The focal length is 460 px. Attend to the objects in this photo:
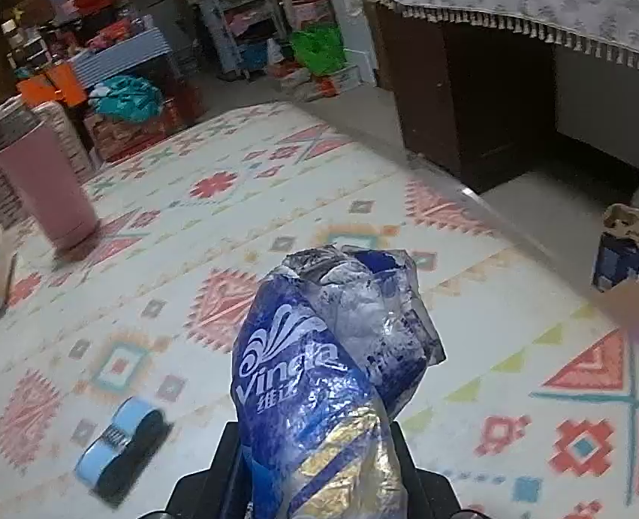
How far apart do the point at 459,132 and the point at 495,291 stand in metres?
1.379

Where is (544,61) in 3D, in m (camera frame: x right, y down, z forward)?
(0.842, -0.773, 1.493)

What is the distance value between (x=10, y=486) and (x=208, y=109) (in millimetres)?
3505

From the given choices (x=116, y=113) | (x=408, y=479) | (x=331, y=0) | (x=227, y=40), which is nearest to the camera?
(x=408, y=479)

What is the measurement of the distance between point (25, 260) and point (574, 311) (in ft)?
1.944

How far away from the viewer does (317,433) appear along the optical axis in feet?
0.286

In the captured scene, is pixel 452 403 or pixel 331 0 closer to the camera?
pixel 452 403

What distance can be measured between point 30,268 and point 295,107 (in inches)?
16.25

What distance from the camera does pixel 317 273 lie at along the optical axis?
122mm

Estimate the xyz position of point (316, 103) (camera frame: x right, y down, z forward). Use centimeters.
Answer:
(-1.8, -103.3, 292.7)

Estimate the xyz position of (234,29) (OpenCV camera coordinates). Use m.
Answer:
(-0.718, -2.015, 3.618)

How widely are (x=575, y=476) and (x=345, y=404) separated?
156 mm

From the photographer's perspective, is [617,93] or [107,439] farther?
[617,93]

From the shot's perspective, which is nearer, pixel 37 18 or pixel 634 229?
pixel 634 229

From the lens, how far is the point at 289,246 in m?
0.367

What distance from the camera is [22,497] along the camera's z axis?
23.2 cm

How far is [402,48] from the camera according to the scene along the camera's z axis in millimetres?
1524

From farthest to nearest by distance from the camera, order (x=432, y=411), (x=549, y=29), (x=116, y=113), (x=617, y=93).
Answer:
(x=116, y=113), (x=617, y=93), (x=549, y=29), (x=432, y=411)

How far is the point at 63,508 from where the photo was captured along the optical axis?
221mm

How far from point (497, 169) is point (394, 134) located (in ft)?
2.366

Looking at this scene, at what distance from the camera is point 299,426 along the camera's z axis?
90mm

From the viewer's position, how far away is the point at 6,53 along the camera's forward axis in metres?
2.327

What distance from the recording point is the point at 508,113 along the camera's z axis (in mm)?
1558
